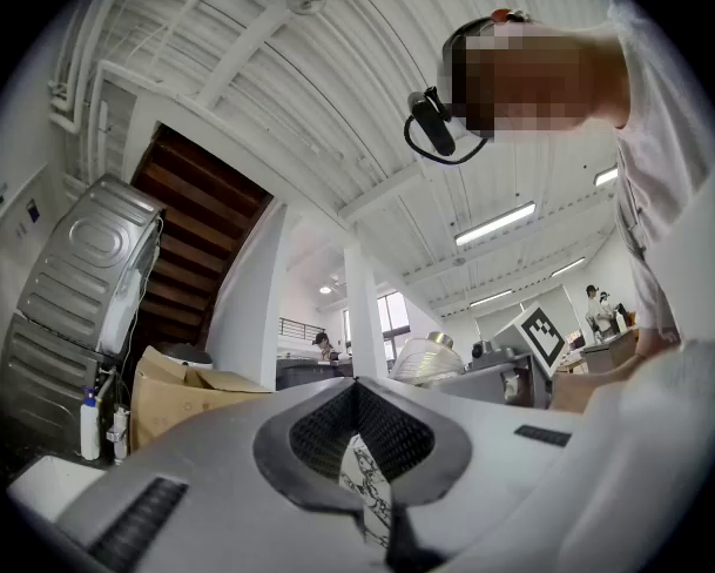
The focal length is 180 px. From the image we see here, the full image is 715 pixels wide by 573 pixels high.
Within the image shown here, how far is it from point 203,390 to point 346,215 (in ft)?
6.41

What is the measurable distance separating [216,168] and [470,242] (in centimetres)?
359.4

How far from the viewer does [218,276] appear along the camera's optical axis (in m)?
1.77

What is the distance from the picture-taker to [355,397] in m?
0.10

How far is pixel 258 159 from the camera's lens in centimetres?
115.6

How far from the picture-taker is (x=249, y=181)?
4.897 feet

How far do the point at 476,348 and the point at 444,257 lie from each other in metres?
3.22

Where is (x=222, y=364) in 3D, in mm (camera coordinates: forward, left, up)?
(1314, 1239, -724)

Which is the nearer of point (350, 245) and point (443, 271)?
point (350, 245)

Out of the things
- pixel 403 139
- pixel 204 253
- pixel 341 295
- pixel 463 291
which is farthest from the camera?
pixel 463 291

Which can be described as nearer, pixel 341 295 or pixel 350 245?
pixel 350 245

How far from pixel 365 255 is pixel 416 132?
4.510 feet

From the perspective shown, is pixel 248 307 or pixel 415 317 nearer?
pixel 248 307

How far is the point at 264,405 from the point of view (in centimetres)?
6.5

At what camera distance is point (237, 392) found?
53.1 cm

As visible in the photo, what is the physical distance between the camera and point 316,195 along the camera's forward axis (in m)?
1.61

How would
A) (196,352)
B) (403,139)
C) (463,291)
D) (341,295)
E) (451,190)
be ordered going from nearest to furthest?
(196,352), (403,139), (451,190), (341,295), (463,291)

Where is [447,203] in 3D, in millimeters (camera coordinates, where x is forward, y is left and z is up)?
(2028, -1169, 1067)

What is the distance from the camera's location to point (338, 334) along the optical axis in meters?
3.93

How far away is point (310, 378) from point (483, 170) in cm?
275.9

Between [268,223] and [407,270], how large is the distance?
2521mm

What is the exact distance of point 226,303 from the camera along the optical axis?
5.974ft

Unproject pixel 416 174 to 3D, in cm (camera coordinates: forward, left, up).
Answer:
(150.9, -57.3, 108.8)
